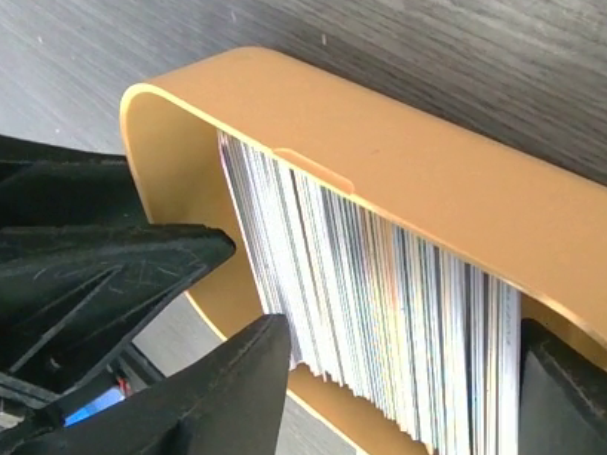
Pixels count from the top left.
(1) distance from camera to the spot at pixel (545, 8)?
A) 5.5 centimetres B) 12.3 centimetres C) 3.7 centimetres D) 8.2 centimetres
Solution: B
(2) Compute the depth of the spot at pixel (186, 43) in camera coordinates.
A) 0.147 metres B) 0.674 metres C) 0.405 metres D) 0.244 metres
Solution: D
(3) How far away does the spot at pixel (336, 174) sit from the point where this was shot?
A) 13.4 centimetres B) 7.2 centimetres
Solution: A
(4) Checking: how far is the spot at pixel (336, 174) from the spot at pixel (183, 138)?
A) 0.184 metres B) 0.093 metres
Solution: B
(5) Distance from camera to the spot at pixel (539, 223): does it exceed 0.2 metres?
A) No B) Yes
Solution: A
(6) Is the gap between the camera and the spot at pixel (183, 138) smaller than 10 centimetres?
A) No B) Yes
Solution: A
